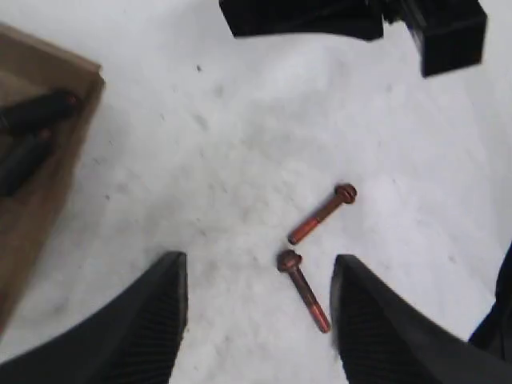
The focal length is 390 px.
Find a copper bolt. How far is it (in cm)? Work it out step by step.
Location: (289, 260)
Edge pixels: (282, 252), (324, 313)
Apparent size = √((324 − 282)² + (313 − 252)²) = 74 px
True size ≈ 5.9 cm
Distance from the camera = focal length × true size ÷ apparent size = 390 × 5.9 ÷ 74 = 31.1 cm
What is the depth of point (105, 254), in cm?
23.2
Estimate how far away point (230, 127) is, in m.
0.286
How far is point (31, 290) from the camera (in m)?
0.212
